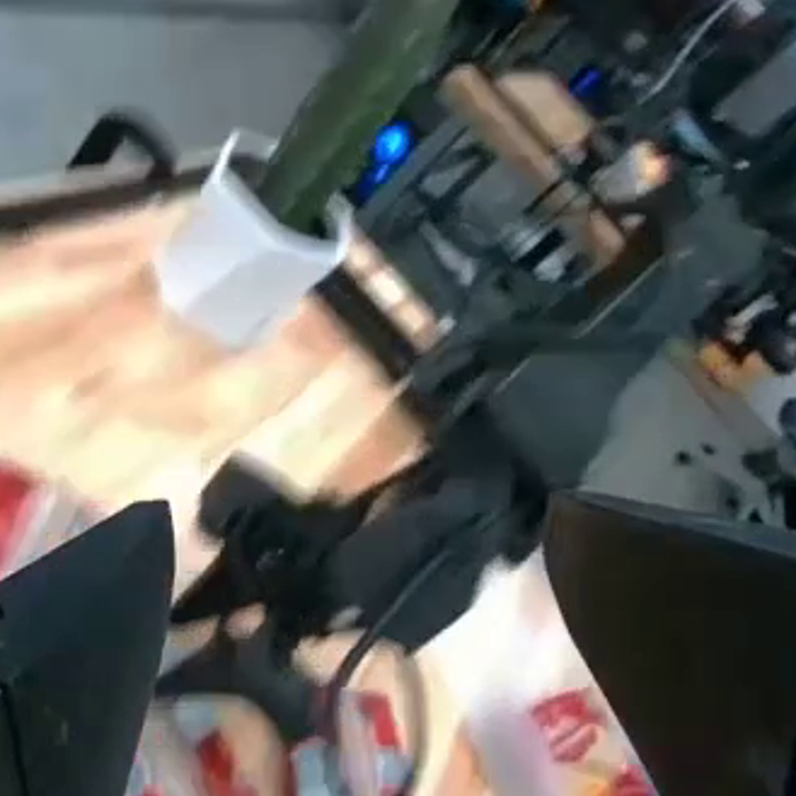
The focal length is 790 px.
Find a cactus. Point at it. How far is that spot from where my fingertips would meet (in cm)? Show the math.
Where the fingertips would meet: pixel (357, 529), depth ≈ 11.0 cm
Cactus: pixel (356, 97), depth ≈ 57.3 cm
Ahead = object depth − fingertip depth = 57.3 − 11.0 = 46.3 cm
Right of the fingertips ≈ 4.2 cm
Down from the fingertips ≈ -23.5 cm
Distance = √(ahead² + right² + down²) = √(46.3² + 4.2² + (-23.5)²) = 52.1 cm
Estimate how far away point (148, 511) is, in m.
0.10
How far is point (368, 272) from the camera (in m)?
0.94
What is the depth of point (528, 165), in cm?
181.6
